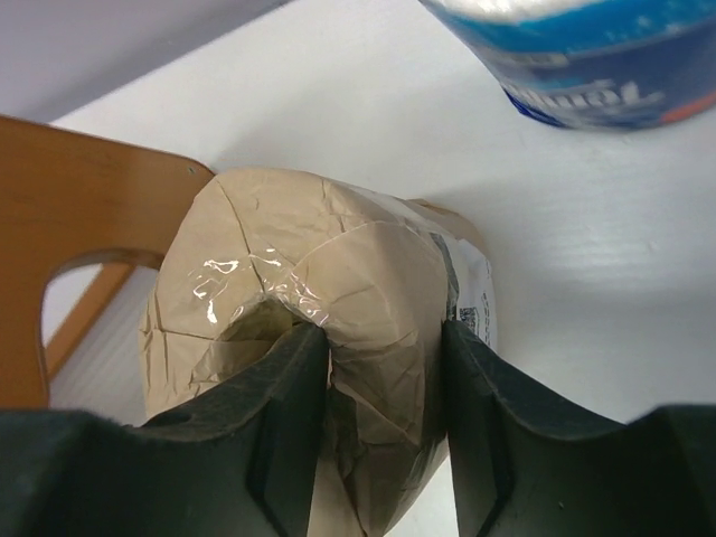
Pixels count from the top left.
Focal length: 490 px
Estimate the distance from the camera to the point at (x=212, y=129).
A: 0.310 meters
B: 0.215 meters
A
For this image, determine the depth of the point at (x=184, y=371).
A: 0.284 meters
B: 0.142 meters
B
please estimate depth for the point at (x=234, y=29)
A: 0.460 meters
B: 0.300 meters
B
How far does the camera sit from the point at (x=104, y=341)?
A: 0.629 meters
B: 0.357 meters
B
